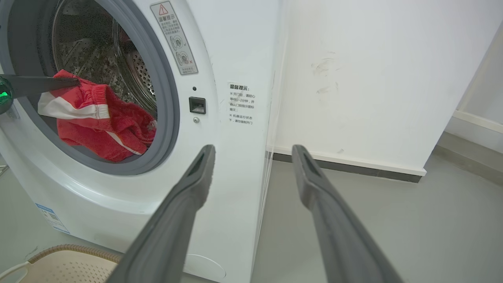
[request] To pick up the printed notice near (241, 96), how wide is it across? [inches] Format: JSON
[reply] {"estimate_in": 1.2}
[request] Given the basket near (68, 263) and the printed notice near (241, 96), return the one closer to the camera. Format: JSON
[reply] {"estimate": "printed notice"}
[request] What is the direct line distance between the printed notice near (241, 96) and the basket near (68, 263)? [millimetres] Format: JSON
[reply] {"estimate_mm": 551}
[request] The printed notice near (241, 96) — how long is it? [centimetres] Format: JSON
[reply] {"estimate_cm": 4.9}
